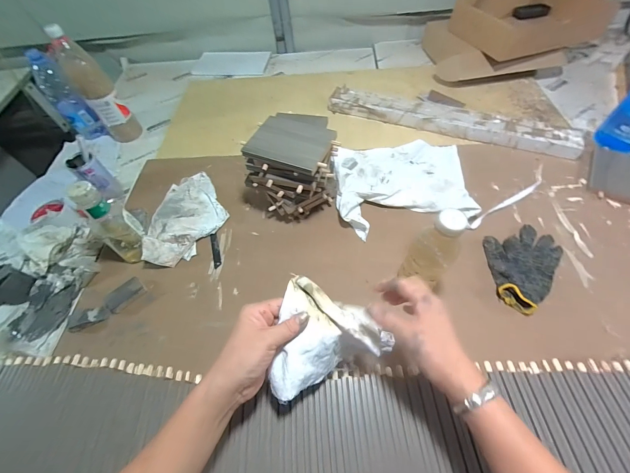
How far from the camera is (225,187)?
29.77 inches

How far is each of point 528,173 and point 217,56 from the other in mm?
1159

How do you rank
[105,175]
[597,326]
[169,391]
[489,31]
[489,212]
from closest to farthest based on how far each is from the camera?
[169,391], [597,326], [489,212], [105,175], [489,31]

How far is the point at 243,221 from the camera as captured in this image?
0.688 metres

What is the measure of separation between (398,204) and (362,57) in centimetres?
75.7

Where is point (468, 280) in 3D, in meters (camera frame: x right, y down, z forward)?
(0.296, 0.084, 0.561)

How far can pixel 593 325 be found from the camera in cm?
51.0

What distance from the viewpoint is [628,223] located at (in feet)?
2.032

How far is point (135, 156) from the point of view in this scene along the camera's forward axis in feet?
2.977

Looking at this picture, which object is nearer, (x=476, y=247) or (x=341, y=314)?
(x=341, y=314)

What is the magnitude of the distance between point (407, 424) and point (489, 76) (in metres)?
1.036

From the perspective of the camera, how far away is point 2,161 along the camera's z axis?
4.036 feet

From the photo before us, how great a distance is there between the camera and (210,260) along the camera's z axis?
2.071 feet

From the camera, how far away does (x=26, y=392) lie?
39.9 centimetres

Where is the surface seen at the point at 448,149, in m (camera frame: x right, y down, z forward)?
(0.349, -0.228, 0.761)

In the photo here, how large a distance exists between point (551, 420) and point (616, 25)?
1.502 m

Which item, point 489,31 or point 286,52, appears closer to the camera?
point 489,31

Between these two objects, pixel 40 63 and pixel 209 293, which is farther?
pixel 40 63

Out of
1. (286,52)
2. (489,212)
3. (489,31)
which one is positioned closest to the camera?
(489,212)

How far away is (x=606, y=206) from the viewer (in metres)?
0.643

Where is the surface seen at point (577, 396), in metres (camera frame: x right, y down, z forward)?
(0.326, 0.198, 0.360)

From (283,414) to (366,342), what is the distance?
14.6 centimetres

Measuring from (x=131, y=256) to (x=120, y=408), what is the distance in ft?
1.118
